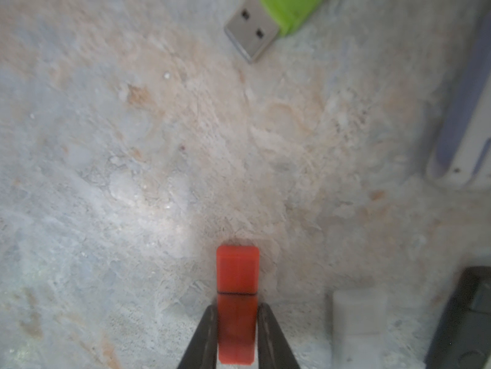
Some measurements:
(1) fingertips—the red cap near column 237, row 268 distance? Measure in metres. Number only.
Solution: 0.027
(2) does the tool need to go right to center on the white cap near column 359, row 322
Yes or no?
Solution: Yes.
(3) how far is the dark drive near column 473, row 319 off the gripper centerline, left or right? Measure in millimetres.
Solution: right 96
